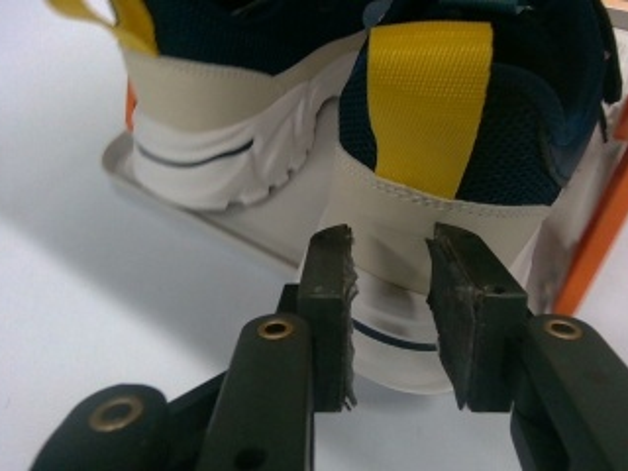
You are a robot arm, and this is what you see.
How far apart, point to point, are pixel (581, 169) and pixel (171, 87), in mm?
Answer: 193mm
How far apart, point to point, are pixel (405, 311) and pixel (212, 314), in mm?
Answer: 92mm
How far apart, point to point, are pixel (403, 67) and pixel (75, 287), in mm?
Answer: 177mm
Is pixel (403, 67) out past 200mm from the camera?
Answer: no
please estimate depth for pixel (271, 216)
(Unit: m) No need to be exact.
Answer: 0.21m
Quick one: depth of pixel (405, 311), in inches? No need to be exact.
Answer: 5in
